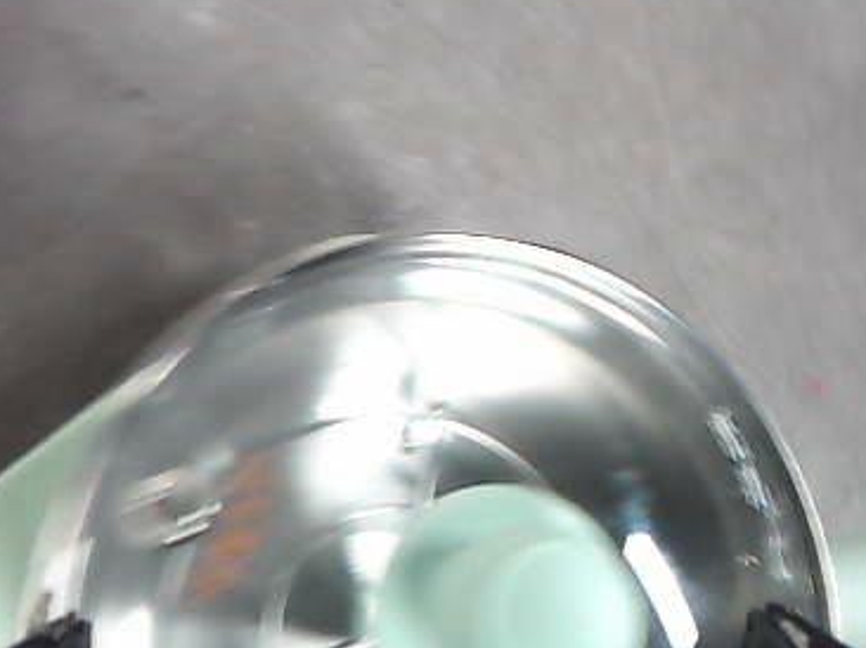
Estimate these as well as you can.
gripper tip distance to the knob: 44 millimetres
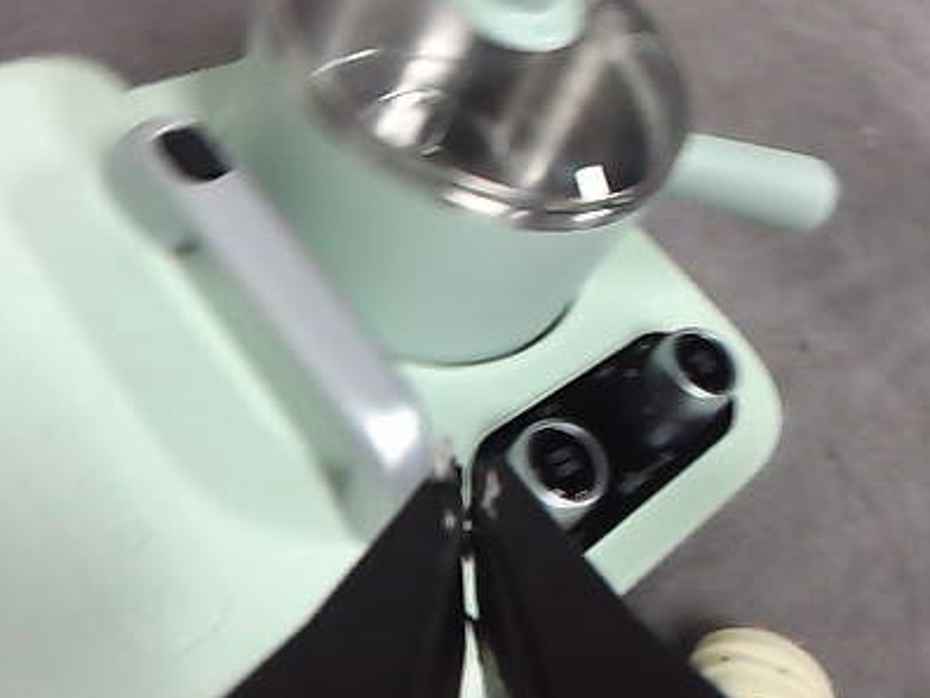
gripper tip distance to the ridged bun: 311 millimetres
